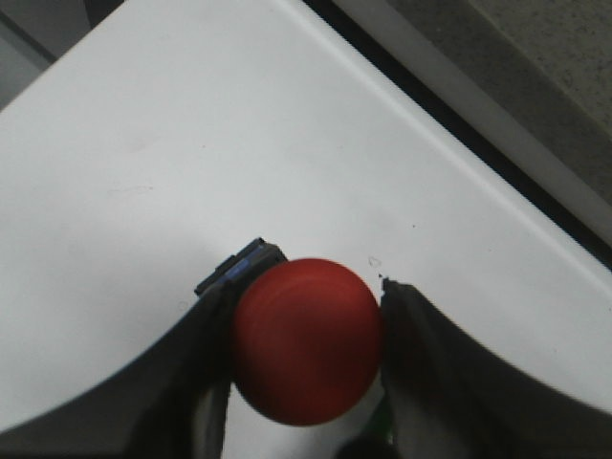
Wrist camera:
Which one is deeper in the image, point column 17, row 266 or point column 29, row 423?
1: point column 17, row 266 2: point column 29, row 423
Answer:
1
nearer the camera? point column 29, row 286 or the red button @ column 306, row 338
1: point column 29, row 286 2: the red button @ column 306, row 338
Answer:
2
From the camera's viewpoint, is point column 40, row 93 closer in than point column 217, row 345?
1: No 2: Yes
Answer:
1
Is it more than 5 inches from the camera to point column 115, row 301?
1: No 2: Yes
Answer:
2
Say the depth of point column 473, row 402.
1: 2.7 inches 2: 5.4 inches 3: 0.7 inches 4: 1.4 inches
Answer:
1
